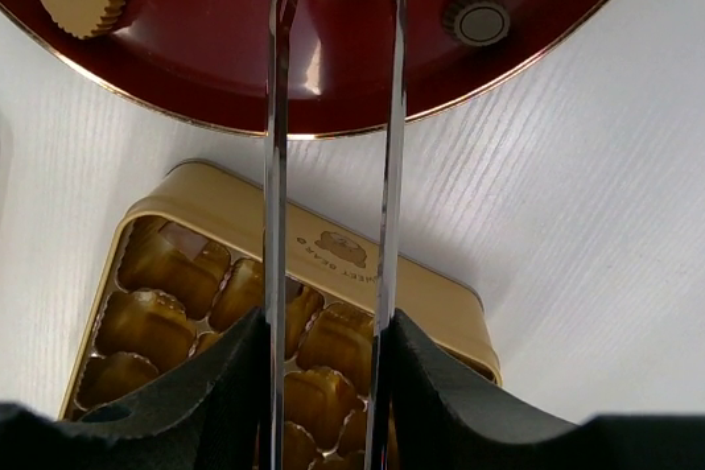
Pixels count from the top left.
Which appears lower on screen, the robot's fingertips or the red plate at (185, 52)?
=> In the image, the robot's fingertips appear lower than the red plate at (185, 52).
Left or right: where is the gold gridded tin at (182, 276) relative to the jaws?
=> The lateral correction needed for the gold gridded tin at (182, 276) is to the left.
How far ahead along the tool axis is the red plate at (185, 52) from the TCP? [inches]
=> The red plate at (185, 52) lies ahead of the gripper tips, along the gripper axis, by 4.9 in.
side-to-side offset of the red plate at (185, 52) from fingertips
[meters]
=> The TCP must translate sideways to align with the red plate at (185, 52), by 0.062 m left.
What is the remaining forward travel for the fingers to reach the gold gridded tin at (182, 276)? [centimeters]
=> The fingertips would draw level with the gold gridded tin at (182, 276) after a forward move of 6.1 cm.
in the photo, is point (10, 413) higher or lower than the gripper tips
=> Point (10, 413) is lower in the photo.
